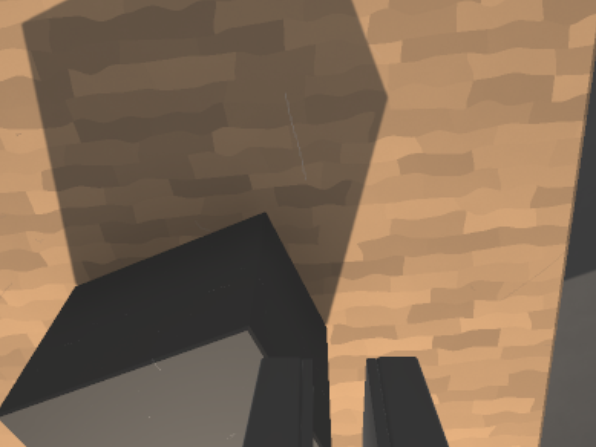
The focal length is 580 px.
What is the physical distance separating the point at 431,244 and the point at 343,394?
0.088m

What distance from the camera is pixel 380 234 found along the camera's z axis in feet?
0.758

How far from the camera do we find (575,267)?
0.953 meters

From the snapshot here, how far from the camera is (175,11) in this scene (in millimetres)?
193

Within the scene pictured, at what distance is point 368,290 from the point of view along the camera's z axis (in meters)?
0.244

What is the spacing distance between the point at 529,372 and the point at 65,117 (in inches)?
8.84

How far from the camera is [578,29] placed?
0.635ft

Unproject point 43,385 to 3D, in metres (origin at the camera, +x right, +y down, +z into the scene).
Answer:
(-0.081, 0.052, 0.184)

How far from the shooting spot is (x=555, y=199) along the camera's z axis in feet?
0.730

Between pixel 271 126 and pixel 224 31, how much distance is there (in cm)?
3.6

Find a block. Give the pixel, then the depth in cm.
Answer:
[167,372], 17.1 cm

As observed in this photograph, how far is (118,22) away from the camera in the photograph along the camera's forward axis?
0.641 ft

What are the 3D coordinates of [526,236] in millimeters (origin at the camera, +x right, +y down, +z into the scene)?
(91, 5, 230)

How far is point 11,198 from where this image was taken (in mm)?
227
